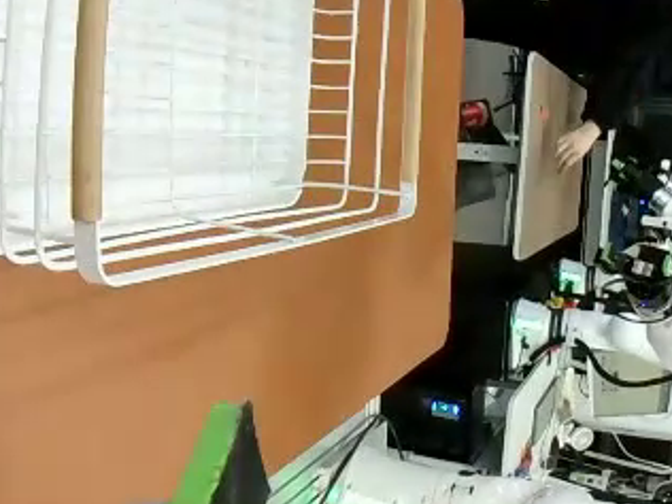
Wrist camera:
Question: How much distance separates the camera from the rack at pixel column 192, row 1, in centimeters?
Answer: 59.1 centimeters

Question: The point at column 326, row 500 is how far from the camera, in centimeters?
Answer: 112.6 centimeters

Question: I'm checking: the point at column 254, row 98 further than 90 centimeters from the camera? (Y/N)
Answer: N

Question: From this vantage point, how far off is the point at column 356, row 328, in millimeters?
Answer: 955 millimeters

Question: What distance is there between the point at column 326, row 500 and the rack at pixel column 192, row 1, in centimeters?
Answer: 78.9 centimeters

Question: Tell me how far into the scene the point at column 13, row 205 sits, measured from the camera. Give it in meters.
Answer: 0.453 meters

